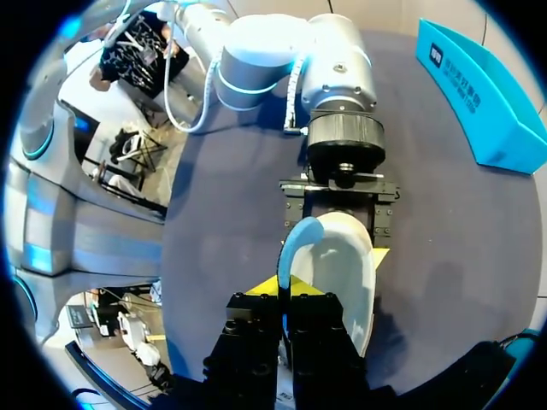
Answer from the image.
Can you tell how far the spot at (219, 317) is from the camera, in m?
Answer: 0.250
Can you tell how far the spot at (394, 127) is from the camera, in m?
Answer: 0.241
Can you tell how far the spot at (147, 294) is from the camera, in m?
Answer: 0.823
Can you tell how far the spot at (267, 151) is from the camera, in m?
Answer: 0.300
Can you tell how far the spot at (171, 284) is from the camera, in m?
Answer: 0.296
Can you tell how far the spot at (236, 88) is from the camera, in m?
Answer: 0.213
